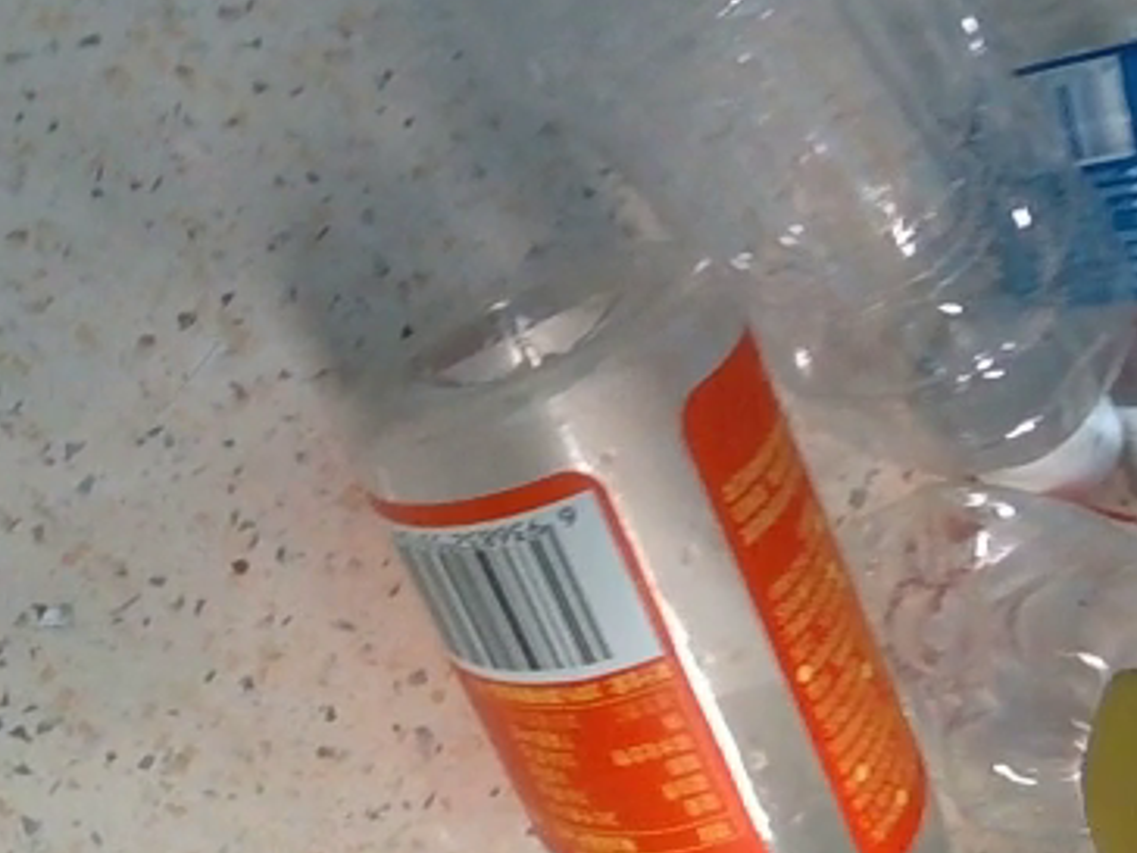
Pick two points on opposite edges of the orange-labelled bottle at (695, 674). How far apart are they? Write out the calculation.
True size ~ 5.2 cm
Edge pixels: (498, 751), (859, 611)
Size in the image = sqrt((859 - 498)**2 + (751 - 611)**2) = 387 px
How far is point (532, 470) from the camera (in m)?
0.144
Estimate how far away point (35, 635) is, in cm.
17.1
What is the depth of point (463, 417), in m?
0.149
